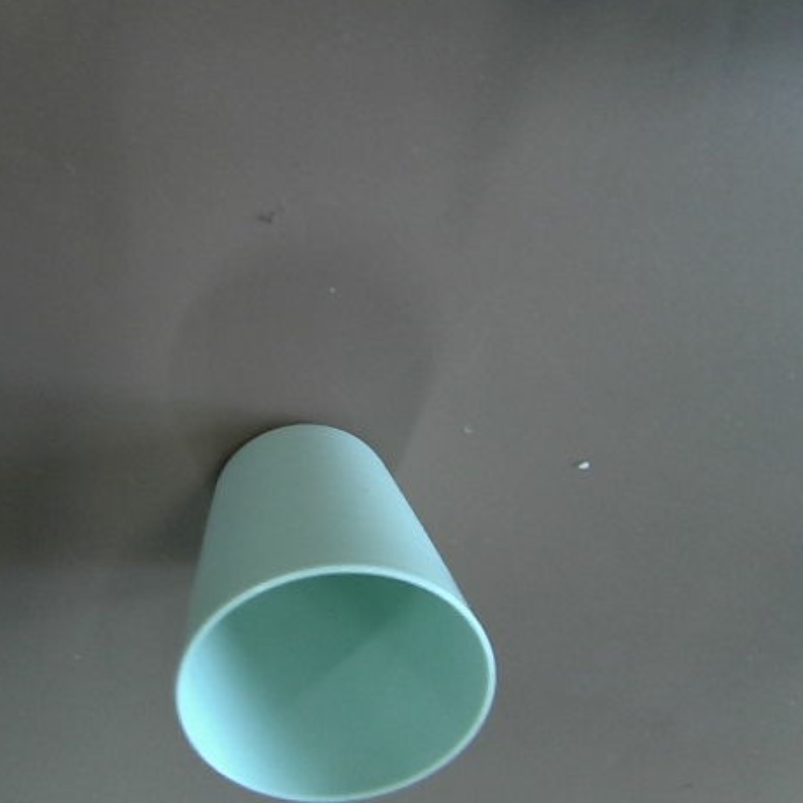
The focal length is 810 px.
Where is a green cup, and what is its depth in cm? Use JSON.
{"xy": [329, 663], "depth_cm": 23.5}
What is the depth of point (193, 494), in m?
0.261
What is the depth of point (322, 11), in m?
0.200
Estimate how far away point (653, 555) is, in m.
0.289
